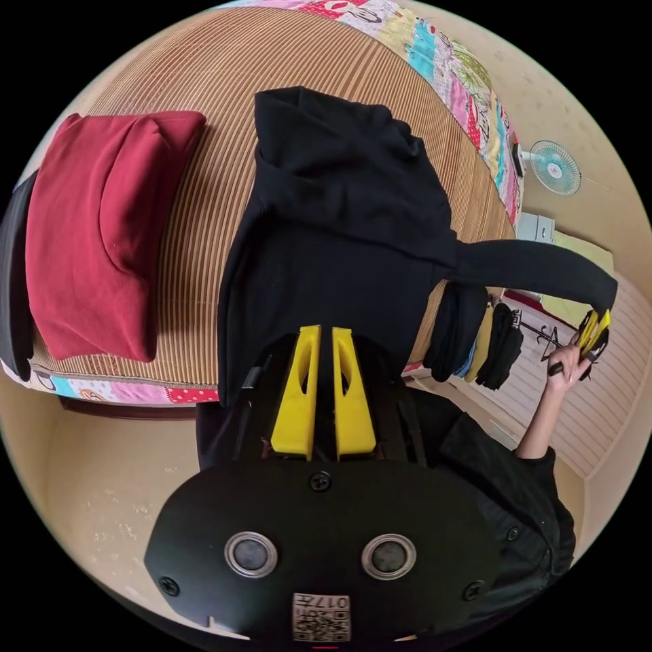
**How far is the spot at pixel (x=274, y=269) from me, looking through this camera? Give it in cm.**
About 22.5 centimeters from the camera.

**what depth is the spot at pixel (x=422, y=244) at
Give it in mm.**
It's about 322 millimeters away.

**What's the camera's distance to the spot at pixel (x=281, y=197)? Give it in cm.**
17.3 centimeters or so.

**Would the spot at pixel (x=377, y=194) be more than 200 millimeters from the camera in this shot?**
yes

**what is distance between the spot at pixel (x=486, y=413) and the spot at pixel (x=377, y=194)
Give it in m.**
I get 2.456 meters.

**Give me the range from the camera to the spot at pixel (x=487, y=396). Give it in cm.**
The camera is 174.1 centimeters from the spot at pixel (x=487, y=396).

